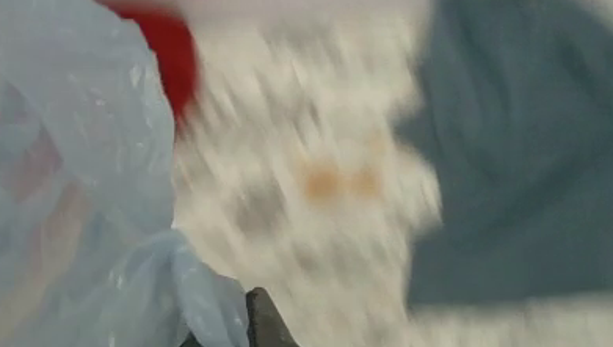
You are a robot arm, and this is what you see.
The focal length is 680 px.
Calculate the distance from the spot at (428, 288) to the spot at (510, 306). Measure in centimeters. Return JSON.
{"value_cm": 5.9}
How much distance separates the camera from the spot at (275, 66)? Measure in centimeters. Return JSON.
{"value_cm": 68.5}
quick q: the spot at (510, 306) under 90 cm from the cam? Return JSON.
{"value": true}
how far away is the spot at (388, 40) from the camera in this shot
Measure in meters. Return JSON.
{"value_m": 0.659}
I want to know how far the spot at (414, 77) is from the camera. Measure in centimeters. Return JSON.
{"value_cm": 62.7}
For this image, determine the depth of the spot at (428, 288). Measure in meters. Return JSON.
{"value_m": 0.518}
